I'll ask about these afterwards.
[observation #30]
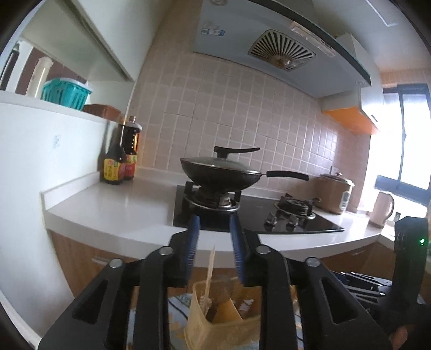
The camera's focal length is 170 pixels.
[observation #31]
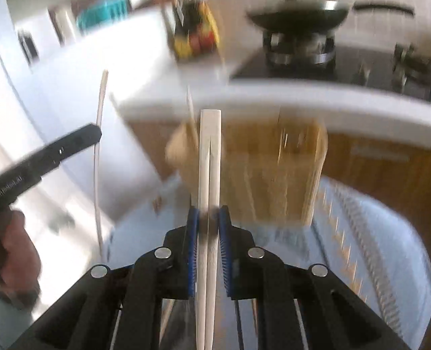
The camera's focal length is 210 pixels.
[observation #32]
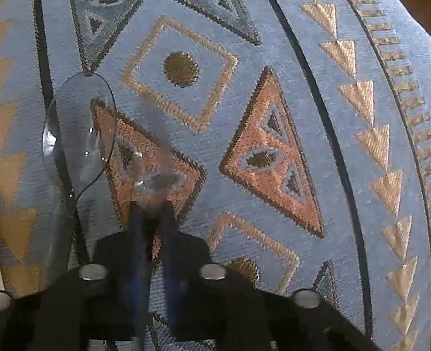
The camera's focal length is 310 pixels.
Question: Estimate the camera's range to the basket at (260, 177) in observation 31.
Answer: Its depth is about 8.9 inches.

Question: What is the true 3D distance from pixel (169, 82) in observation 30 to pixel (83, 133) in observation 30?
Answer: Looks like 21.9 inches.

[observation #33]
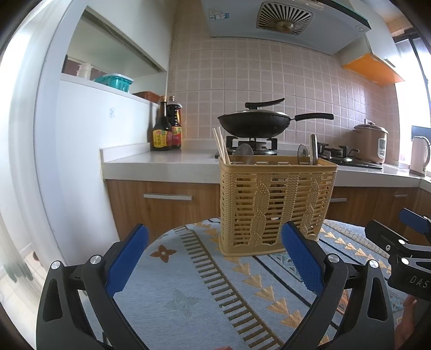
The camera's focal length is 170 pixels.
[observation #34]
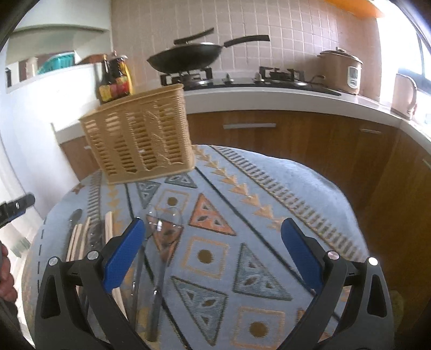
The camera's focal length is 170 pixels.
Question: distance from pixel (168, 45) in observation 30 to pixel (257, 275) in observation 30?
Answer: Straight line: 42.7 inches.

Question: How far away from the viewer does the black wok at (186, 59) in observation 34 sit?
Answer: Estimated at 18.8 inches.

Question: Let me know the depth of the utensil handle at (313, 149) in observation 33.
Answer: It's 10.3 inches away.

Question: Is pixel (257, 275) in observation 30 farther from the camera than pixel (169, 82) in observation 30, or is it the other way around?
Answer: I'd go with pixel (169, 82) in observation 30.

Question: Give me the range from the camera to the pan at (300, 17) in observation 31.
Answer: It's 13.6 inches away.

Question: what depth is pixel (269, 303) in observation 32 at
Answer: Roughly 2.9 inches from the viewpoint.

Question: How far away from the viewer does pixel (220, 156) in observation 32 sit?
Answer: Roughly 5.4 inches from the viewpoint.

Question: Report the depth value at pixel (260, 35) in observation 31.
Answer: Depth: 28.8 inches.

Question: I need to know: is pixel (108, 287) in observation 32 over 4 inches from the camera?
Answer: no

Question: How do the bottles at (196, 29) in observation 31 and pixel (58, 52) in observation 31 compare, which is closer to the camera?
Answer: Pixel (58, 52) in observation 31 is nearer.

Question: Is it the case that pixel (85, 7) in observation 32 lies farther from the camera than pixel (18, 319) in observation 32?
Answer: yes

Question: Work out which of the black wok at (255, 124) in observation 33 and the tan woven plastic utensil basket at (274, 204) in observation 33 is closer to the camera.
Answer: The tan woven plastic utensil basket is nearer the lens.

